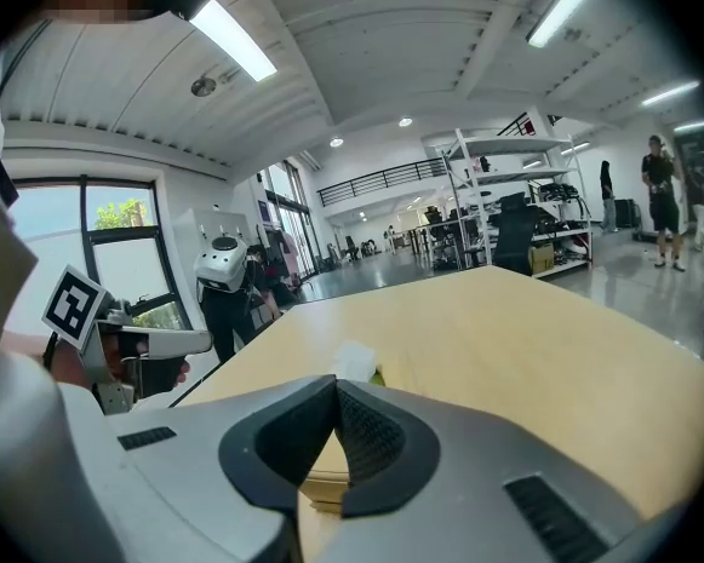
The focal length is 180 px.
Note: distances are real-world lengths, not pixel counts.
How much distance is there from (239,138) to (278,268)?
208.7 cm

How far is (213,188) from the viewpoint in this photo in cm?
216.9

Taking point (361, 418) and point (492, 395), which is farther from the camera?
point (492, 395)

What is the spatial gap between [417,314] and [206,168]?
315.1 cm

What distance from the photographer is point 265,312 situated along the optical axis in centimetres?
221.1

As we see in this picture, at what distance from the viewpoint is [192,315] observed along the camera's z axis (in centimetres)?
170.5

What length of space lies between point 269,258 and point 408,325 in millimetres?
2988

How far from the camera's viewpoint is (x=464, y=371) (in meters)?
0.256

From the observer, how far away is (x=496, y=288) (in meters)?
0.509

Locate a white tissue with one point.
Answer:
(354, 360)

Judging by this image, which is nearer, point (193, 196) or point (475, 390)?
point (475, 390)

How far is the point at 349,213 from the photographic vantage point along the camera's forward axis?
195.22 inches

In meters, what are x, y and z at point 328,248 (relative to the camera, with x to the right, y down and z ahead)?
(-0.608, -0.874, 4.816)

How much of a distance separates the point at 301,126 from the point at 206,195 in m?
1.636

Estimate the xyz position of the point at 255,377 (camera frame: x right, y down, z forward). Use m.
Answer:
(-0.228, 0.228, 0.370)

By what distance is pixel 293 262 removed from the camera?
350.2 cm

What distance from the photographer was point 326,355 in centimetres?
41.3

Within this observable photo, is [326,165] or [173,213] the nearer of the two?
[173,213]
